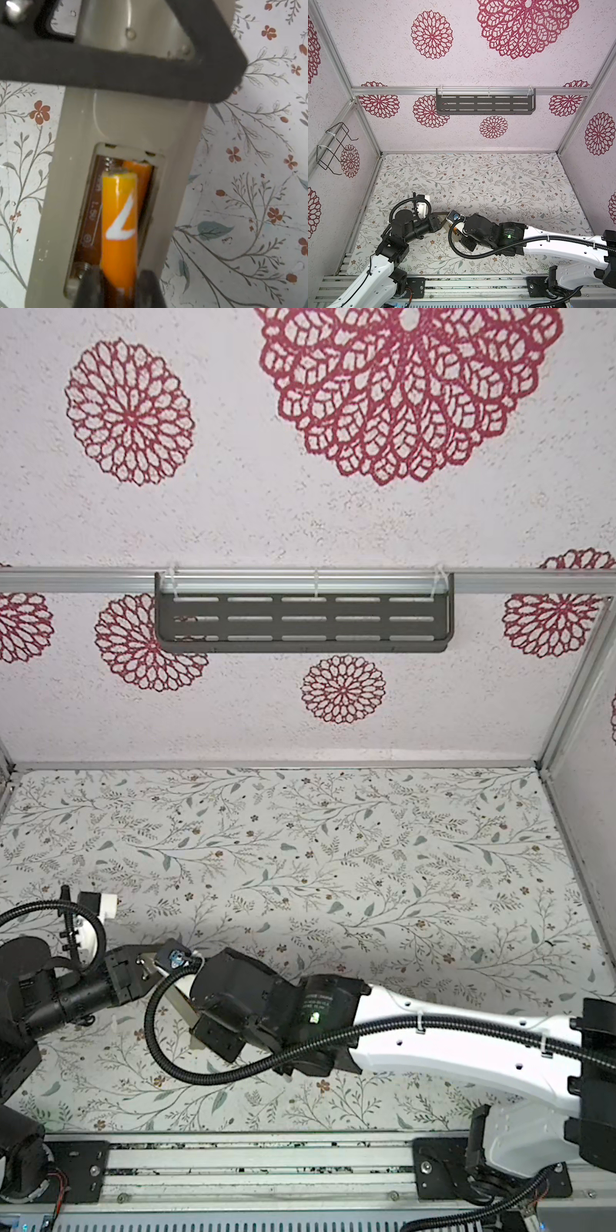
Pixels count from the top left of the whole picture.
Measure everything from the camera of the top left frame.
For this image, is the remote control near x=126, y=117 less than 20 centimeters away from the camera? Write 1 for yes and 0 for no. 1
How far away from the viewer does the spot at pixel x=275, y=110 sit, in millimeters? 332 millimeters.
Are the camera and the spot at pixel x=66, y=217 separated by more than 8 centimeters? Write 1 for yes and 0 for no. 1
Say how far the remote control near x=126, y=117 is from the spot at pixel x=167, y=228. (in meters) 0.043 meters.
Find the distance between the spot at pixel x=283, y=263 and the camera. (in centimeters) 30.2 centimeters.
